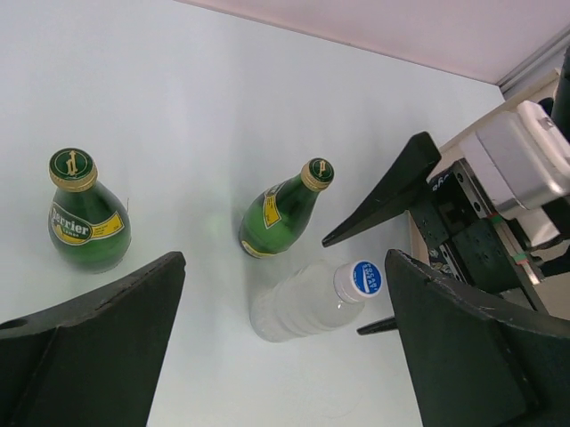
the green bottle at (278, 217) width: 2.2in
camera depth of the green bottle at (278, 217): 14.2in
